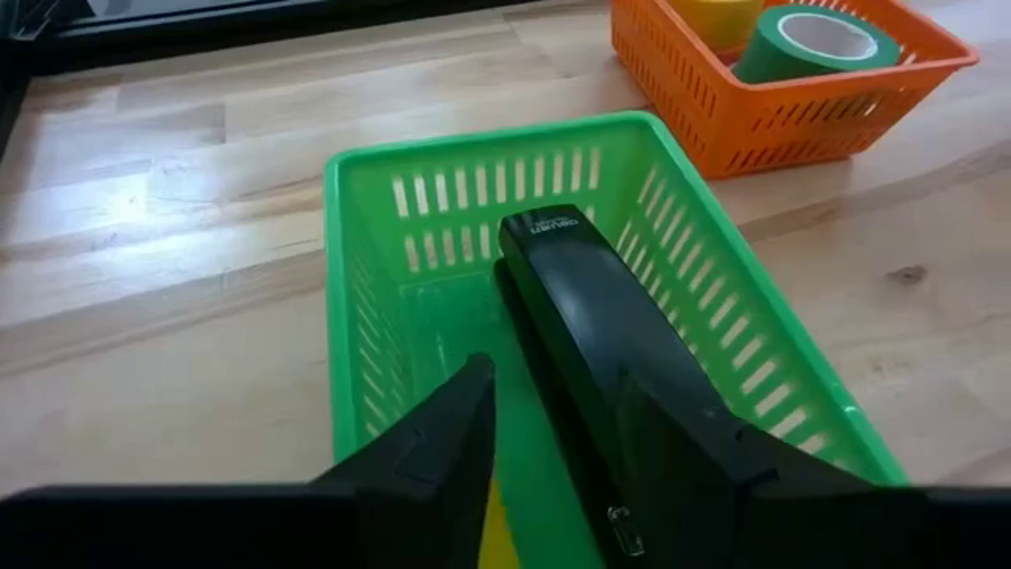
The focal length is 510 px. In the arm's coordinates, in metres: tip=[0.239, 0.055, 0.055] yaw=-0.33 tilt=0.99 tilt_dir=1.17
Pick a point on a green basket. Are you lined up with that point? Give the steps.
Green basket: pixel (342, 316)
Spot straight below the gripper: (520, 473)
Gap right in the picture ≈ -0.053 m
Gap up in the picture ≈ 0.024 m
Picture right, in the arm's axes = (cos(yaw), sin(yaw)) = (cos(-0.33), sin(-0.33)) = (0.946, -0.324)
Picture up, in the arm's axes = (-sin(yaw), cos(yaw)) = (0.324, 0.946)
Move = gap right × picture right + gap up × picture up = -0.053 × (0.946, -0.324) + 0.024 × (0.324, 0.946) = (-0.042, 0.040) m
Goal = tip + move = (0.239, 0.055) + (-0.042, 0.040) = (0.197, 0.095) m
Length of the move = √((-0.042)² + 0.040²) = 0.058 m
Lined up (within 0.02 m)? 0.058 ≥ 0.02, so no
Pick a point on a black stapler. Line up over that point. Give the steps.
Black stapler: pixel (593, 323)
Spot straight below the gripper: (520, 473)
Gap right in the picture ≈ 0.016 m
Gap up in the picture ≈ 0.028 m
Picture right, in the arm's axes = (cos(yaw), sin(yaw)) = (cos(-0.33), sin(-0.33)) = (0.946, -0.324)
Picture up, in the arm's axes = (-sin(yaw), cos(yaw)) = (0.324, 0.946)
Move = gap right × picture right + gap up × picture up = 0.016 × (0.946, -0.324) + 0.028 × (0.324, 0.946) = (0.024, 0.021) m
Goal = tip + move = (0.239, 0.055) + (0.024, 0.021) = (0.263, 0.076) m
Length of the move = √(0.024² + 0.021²) = 0.032 m
Already lined up (within 0.02 m)? 0.032 ≥ 0.02, so no
